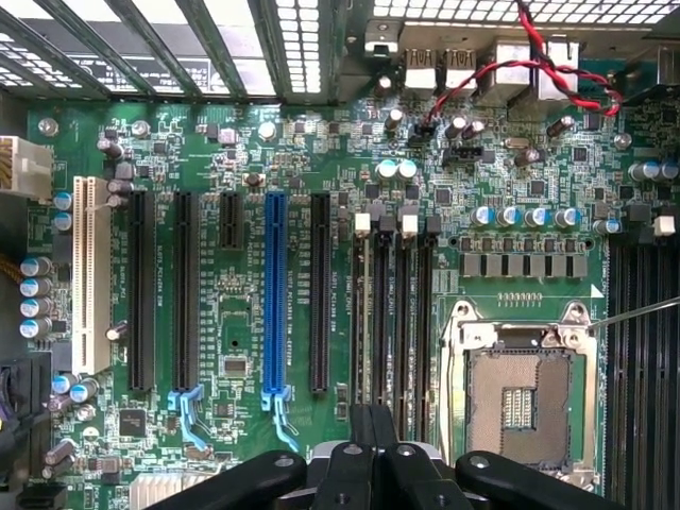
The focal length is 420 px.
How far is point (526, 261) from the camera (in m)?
0.20
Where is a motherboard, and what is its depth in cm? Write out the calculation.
Position in the image: (260, 270)
Endpoints: (25, 306), (605, 300)
Size in the image = √((605 − 25)² + (306 − 300)²) = 580 px
Actual size ≈ 27.1 cm
Depth = focal length × actual size ÷ size in the image = 420 × 27.1 ÷ 580 = 19.6 cm
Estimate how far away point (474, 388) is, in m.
0.20
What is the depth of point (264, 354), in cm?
19.1
